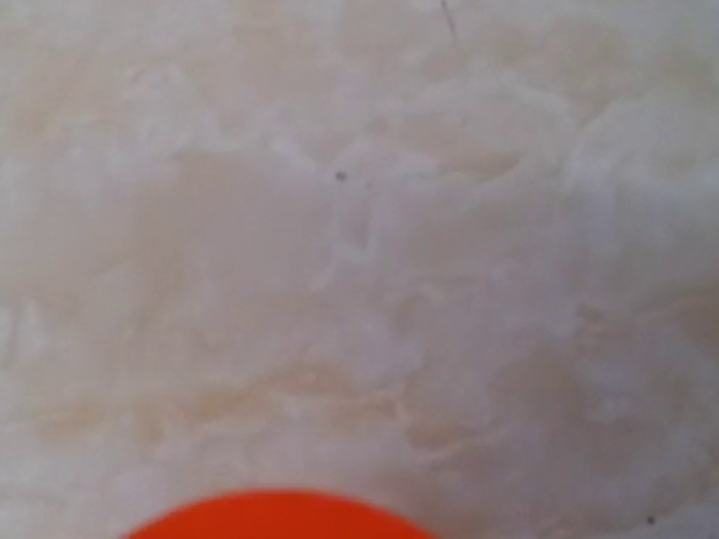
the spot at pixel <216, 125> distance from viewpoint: 0.235 m
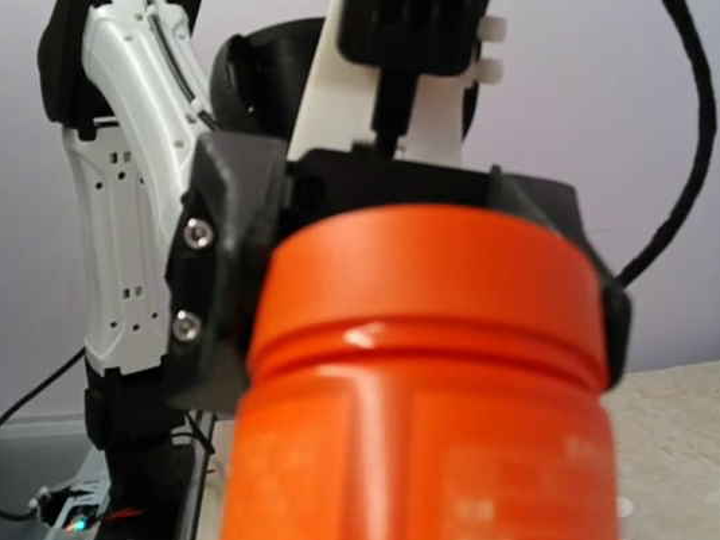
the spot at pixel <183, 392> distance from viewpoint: 0.139 m
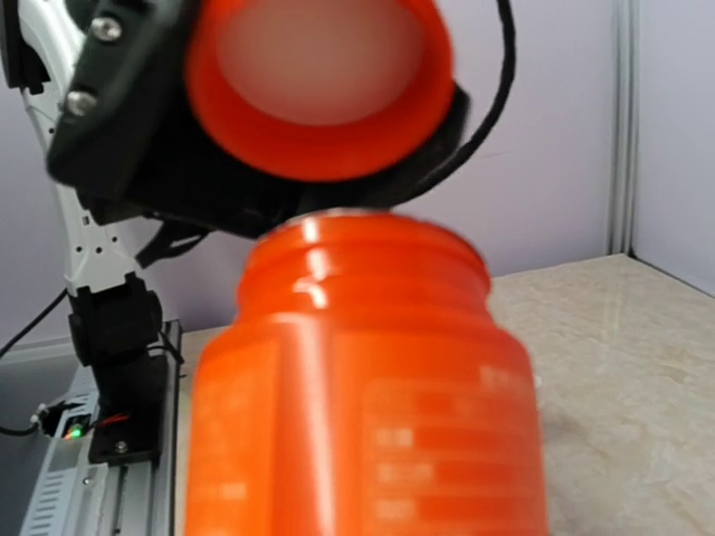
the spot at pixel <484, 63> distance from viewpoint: 0.788 m
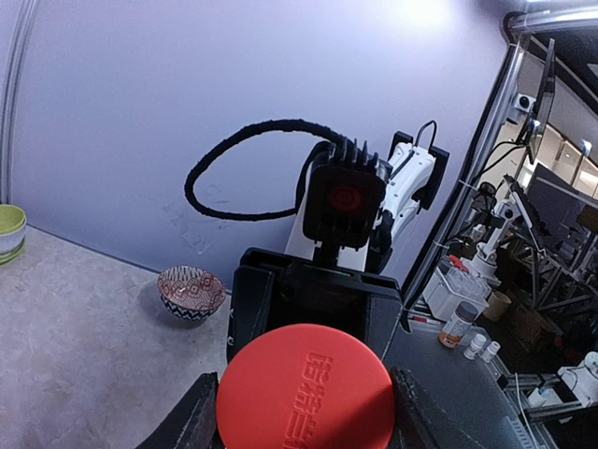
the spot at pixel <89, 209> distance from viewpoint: 0.627 m
